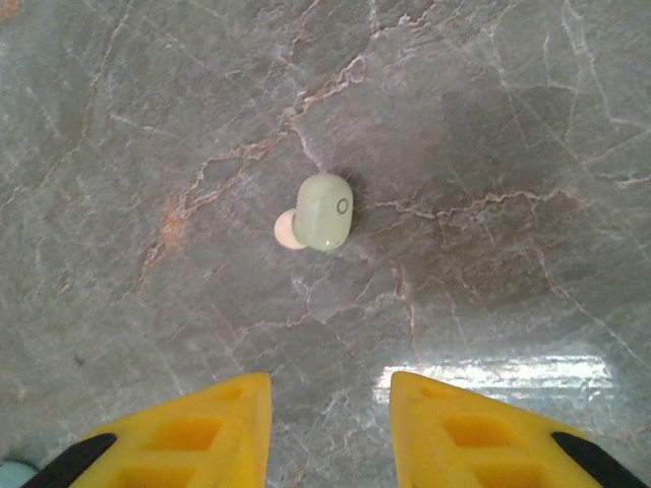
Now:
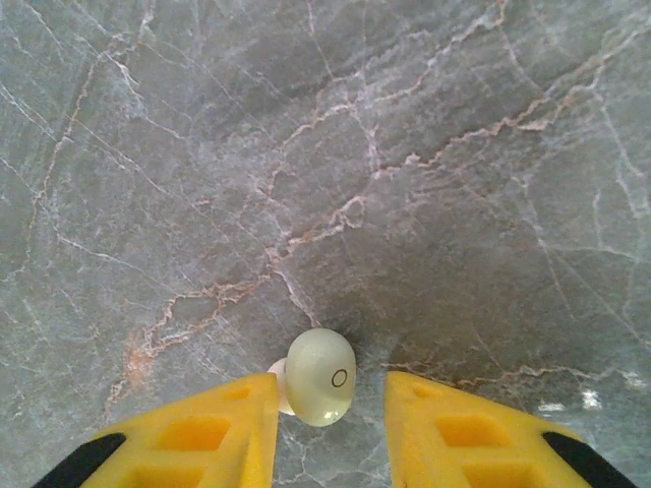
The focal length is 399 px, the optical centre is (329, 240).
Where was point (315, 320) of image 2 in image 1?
[323, 169]
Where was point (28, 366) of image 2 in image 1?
[78, 240]
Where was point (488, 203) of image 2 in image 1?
[463, 53]
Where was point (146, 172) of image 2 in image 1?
[189, 49]
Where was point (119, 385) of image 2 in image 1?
[155, 249]
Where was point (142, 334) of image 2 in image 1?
[178, 198]
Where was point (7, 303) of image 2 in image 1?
[63, 181]
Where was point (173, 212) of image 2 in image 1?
[209, 83]
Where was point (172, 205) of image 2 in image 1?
[209, 77]
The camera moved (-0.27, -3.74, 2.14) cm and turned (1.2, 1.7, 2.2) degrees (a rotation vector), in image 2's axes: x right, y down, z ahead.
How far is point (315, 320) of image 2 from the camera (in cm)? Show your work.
Same point in image 1: (323, 169)
Lens distortion: small
With the camera's turn undone = (323, 169) rotated by (-1.2, -1.7, -2.2) degrees = (309, 178)
Disparity in y = 178 − 320 = -142 px
Pixels from centre = 178 − 240 = -62 px
Depth = (focal length × move down − pixels from centre × move ahead) / disparity = (399 × (-3.74) − (-62) × 2.14) / (-142) = (-1492.26 − (-132.68)) / (-142) = -1359.58 / (-142) = 9.6 cm
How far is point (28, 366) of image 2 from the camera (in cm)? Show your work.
Same point in image 1: (78, 240)
Lens distortion: small
With the camera's turn undone = (78, 240) rotated by (-1.2, -1.7, -2.2) degrees = (61, 258)
Disparity in y = 258 − 366 = -108 px
Pixels from centre = 258 − 240 = 18 px
Depth = (focal length × move down − pixels from centre × move ahead) / disparity = (399 × (-3.74) − 18 × 2.14) / (-108) = (-1492.26 − 38.52) / (-108) = -1530.78 / (-108) = 14.2 cm
